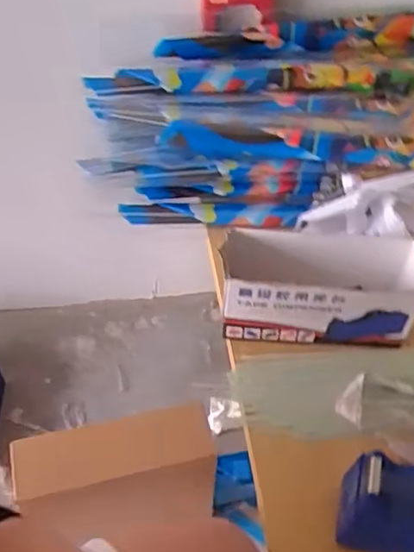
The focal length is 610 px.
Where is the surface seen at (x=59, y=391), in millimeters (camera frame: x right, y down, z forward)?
(-290, 228, 1205)

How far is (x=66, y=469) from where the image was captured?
76.2 centimetres

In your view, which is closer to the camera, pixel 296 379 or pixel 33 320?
pixel 296 379

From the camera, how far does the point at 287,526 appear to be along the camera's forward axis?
55.9 centimetres

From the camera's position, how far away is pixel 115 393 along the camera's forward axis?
3.887 feet

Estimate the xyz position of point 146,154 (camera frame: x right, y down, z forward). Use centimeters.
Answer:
(-7.8, -15.5, 80.8)

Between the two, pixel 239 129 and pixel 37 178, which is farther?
pixel 37 178

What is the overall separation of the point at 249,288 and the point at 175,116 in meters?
0.310

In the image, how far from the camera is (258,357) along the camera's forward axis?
0.680 m

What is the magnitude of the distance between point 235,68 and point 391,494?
1.997 ft

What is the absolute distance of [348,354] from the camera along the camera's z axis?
2.236 ft

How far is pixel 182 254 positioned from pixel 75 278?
204mm

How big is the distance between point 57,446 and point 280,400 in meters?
0.308

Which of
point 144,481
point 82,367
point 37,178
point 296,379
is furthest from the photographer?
point 82,367

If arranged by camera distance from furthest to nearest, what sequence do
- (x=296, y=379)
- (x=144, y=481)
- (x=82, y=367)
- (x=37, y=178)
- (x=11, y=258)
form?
1. (x=82, y=367)
2. (x=11, y=258)
3. (x=37, y=178)
4. (x=144, y=481)
5. (x=296, y=379)

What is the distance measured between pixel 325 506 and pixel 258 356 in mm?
178

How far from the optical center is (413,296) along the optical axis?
0.620m

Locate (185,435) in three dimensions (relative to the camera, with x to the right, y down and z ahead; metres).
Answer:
(-0.028, 0.202, 0.765)

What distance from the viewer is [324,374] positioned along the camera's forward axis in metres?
0.661

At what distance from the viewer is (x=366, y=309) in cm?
63.6

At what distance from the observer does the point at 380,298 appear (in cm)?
62.3

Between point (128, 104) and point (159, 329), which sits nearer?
point (128, 104)

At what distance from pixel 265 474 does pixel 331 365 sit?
14.8cm
